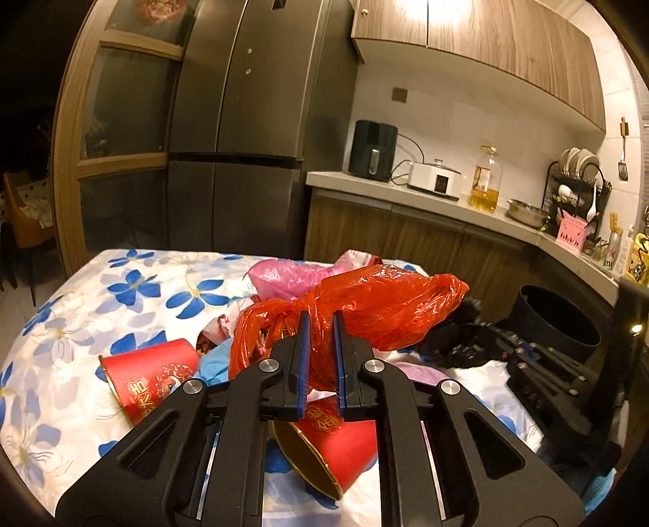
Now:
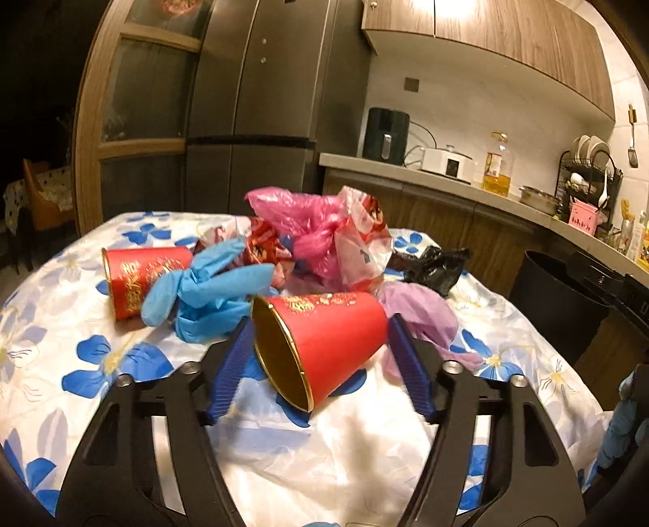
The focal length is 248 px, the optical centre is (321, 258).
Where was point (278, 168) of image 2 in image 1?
[264, 188]
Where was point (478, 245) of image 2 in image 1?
[467, 264]
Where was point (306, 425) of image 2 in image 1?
[335, 506]
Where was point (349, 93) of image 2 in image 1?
[337, 106]
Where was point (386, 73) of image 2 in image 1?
[374, 83]
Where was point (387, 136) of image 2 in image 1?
[375, 151]
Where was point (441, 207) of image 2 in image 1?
[430, 227]
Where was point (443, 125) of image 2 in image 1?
[431, 137]
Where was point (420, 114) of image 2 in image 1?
[408, 126]
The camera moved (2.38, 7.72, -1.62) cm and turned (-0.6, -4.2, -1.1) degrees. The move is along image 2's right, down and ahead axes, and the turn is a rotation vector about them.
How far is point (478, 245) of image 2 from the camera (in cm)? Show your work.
Same point in image 1: (467, 264)
Lens distortion: too large to triangulate
Depth: about 82.1 cm
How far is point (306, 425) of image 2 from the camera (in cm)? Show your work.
Same point in image 1: (335, 506)
Lens distortion: too large to triangulate
Depth: about 12.6 cm
